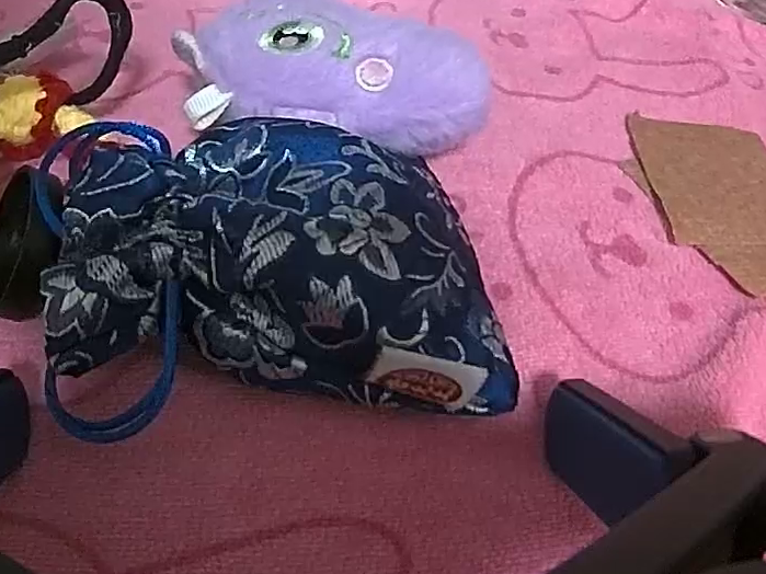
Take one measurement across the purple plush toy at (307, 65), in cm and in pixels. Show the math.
Real size ~ 7.9 cm
Endpoints: (175, 50), (489, 87)
Apparent size = sqrt((489 - 175)**2 + (87 - 50)**2) = 316 px
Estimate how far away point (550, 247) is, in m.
0.196
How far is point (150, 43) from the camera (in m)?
0.265
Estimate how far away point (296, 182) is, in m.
0.159
